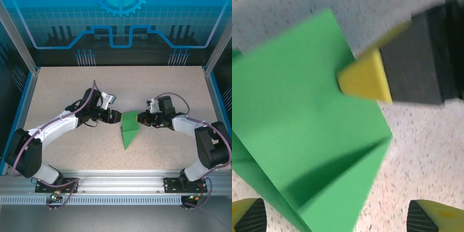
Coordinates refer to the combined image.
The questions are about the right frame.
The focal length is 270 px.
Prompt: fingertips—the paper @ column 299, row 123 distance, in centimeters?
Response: 9.6 cm

